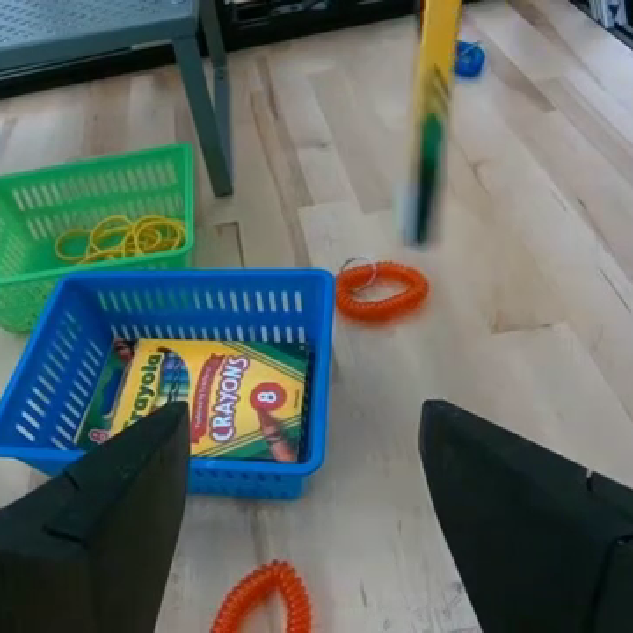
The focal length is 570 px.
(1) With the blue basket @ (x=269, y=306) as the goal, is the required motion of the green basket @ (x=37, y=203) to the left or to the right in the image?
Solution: right
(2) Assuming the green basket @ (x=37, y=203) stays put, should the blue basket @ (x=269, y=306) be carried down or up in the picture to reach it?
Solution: up
